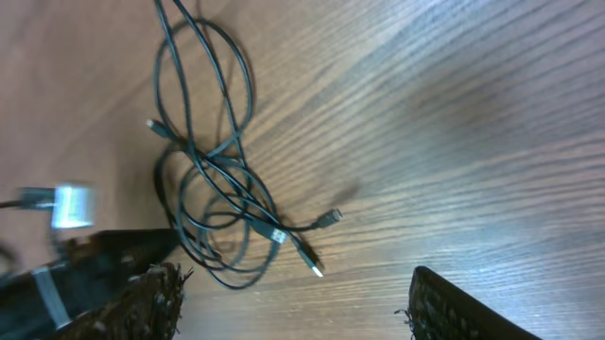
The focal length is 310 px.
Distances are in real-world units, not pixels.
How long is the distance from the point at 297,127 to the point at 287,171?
47 mm

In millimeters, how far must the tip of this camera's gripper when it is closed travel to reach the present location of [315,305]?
286

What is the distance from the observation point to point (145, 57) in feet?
1.132

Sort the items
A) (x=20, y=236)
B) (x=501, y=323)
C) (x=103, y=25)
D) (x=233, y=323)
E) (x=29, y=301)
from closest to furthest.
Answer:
(x=501, y=323)
(x=29, y=301)
(x=103, y=25)
(x=233, y=323)
(x=20, y=236)

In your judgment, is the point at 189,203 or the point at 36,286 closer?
the point at 36,286

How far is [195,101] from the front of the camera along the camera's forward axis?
1.096 feet

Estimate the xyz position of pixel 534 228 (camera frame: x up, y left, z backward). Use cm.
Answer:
(-4.5, -17.9, -23.1)

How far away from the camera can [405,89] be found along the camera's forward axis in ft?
0.787

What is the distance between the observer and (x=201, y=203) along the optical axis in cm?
37.9

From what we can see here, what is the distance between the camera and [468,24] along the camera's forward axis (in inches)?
8.24

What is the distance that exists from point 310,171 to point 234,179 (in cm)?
8.8

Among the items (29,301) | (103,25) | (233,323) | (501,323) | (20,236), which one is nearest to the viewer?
(501,323)

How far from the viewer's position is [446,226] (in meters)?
0.259

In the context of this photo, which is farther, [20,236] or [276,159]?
[20,236]

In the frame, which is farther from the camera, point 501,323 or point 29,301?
point 29,301

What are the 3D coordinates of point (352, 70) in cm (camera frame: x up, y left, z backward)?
(8.1, -4.3, -25.3)

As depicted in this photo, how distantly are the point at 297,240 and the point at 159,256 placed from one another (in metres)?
0.152

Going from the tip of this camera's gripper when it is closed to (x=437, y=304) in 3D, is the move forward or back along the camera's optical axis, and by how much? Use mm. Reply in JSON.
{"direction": "back", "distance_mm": 17}

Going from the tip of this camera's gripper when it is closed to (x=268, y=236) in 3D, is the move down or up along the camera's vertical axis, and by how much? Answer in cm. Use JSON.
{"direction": "down", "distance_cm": 4.0}

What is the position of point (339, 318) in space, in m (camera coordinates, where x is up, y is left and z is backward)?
(-0.169, -0.045, -0.343)

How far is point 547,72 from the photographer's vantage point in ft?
0.655

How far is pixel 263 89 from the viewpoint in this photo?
0.294 metres

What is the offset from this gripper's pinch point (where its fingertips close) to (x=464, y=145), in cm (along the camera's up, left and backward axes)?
(5.2, -12.7, -13.9)

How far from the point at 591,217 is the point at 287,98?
249 mm

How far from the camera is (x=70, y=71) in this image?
0.411 meters

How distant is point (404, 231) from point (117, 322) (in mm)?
255

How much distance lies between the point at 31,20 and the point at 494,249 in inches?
23.98
